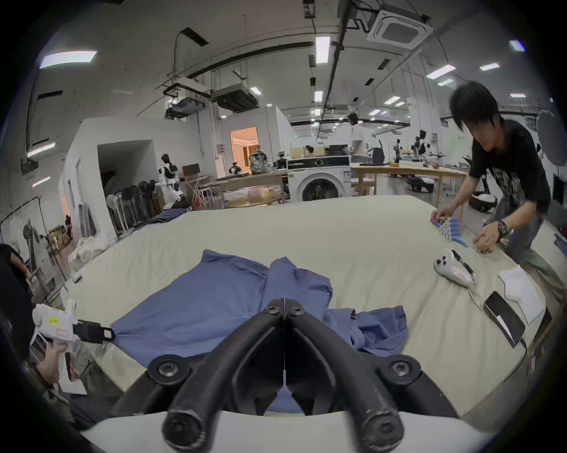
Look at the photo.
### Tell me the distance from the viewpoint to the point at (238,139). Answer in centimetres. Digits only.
608.5

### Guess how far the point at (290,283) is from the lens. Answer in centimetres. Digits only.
38.3

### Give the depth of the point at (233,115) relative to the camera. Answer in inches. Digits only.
219.1

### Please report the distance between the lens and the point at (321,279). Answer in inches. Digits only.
14.7

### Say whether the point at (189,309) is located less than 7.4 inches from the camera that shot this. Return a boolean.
False

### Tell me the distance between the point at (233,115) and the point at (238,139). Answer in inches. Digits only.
40.4

